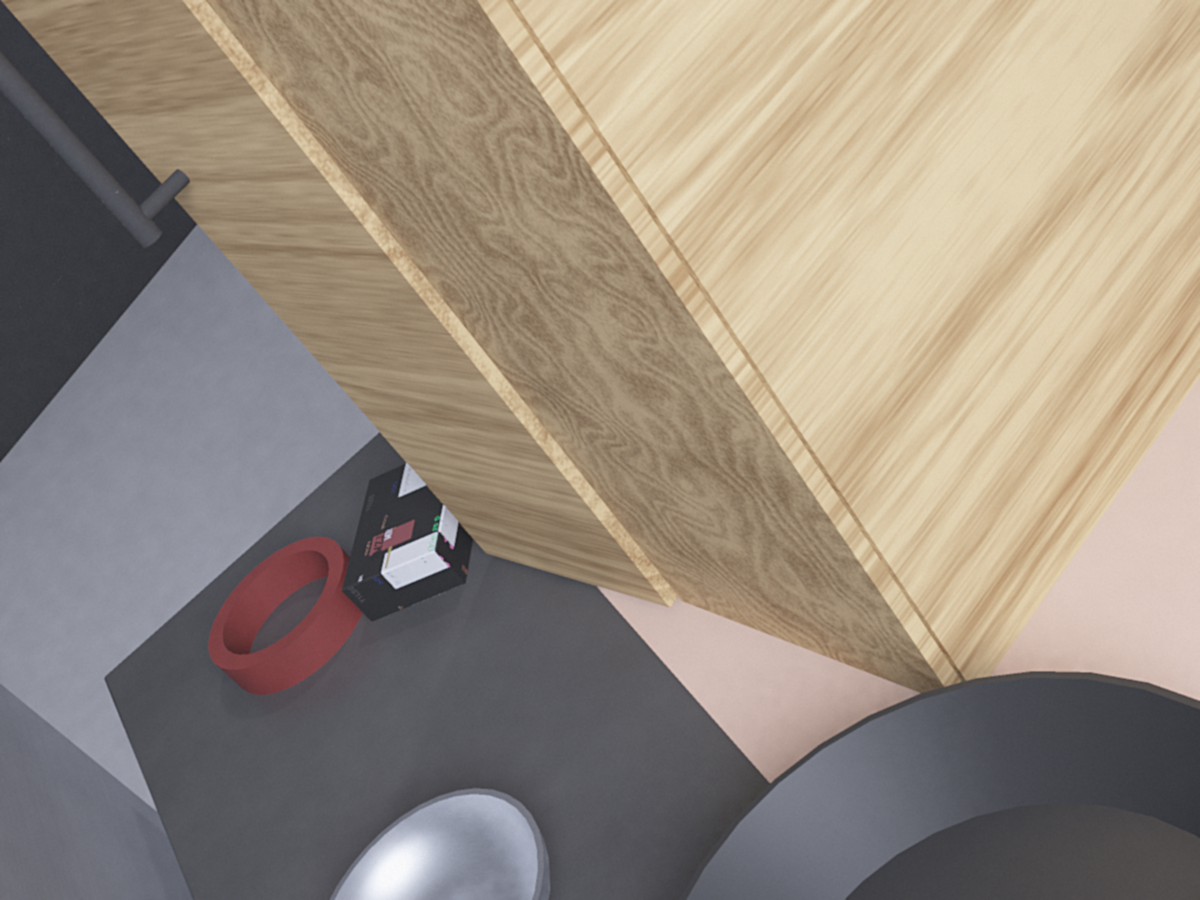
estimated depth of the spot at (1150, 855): 520 millimetres
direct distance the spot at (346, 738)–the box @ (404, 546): 109 millimetres
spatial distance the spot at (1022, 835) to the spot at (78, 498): 3011 millimetres
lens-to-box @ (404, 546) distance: 859 millimetres
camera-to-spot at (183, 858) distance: 820 millimetres
